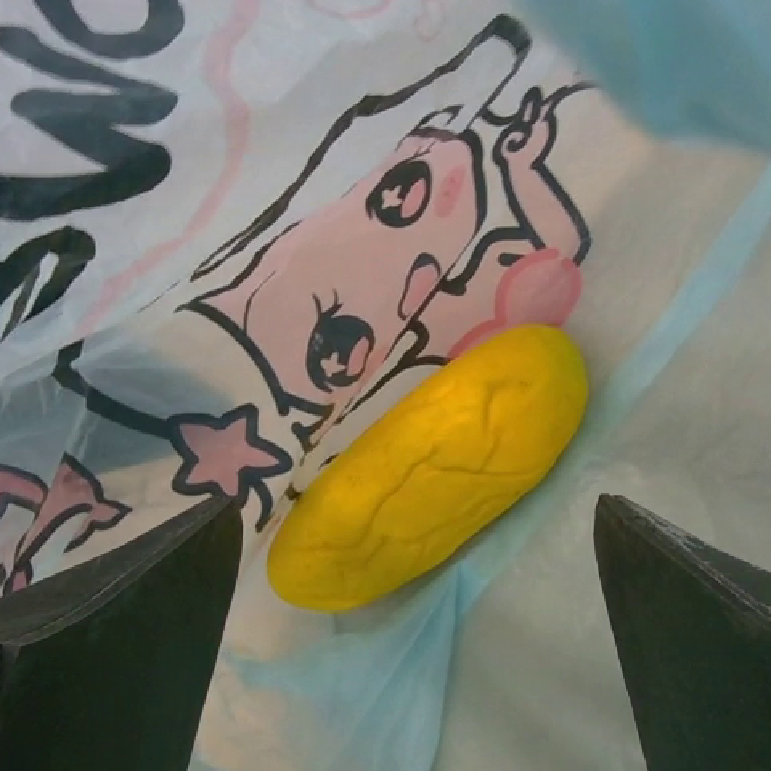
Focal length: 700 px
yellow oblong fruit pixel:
(431,466)
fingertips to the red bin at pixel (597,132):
Not found
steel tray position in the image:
Not in this picture
